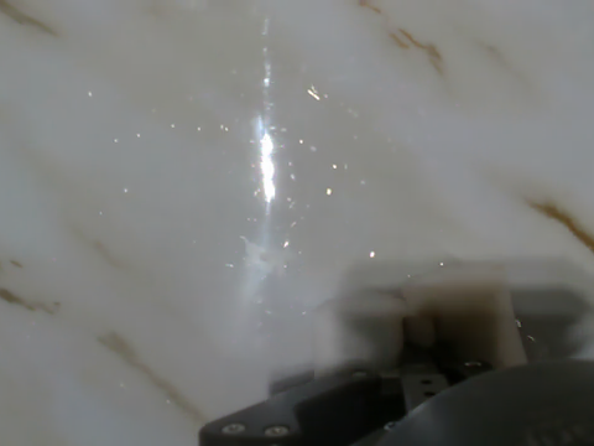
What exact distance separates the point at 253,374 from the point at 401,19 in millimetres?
152

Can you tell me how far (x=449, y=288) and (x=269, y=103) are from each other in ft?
0.332

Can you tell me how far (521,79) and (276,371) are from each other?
15.0 cm

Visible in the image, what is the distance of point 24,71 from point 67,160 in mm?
39

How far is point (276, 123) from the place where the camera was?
222 millimetres

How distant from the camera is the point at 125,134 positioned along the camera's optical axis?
0.225m

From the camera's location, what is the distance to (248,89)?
223 millimetres

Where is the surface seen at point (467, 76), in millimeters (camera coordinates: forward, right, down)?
(219, 68, -58)

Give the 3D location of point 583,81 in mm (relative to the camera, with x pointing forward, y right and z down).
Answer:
(217, 114, -56)

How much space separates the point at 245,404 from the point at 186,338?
3.5 centimetres

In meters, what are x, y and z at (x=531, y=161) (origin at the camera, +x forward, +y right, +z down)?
(0.218, 0.093, -0.024)

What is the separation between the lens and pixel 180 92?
0.736 ft

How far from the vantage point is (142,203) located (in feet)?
0.735

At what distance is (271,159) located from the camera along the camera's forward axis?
222 millimetres

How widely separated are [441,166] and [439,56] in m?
0.044

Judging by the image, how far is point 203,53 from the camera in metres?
0.224

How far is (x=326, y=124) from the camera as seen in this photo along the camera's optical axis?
22.2cm

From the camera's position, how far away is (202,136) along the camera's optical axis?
224 mm
